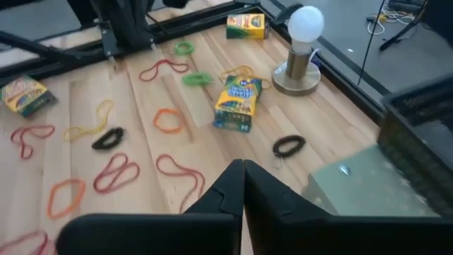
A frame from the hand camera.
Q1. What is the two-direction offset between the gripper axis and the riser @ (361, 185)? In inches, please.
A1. right by 4.1, down by 2.2

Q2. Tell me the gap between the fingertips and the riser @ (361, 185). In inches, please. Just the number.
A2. 5.4

